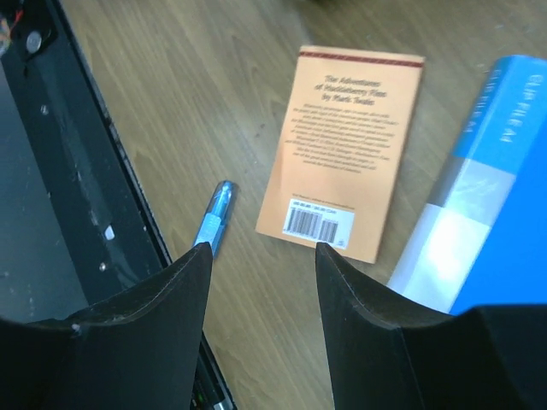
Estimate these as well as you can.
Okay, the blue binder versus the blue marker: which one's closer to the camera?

It looks like the blue binder is nearer.

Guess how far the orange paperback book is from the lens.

Roughly 29 cm.

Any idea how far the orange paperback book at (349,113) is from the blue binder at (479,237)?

It's about 14 cm.

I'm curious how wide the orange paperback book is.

That'd be about 11 cm.

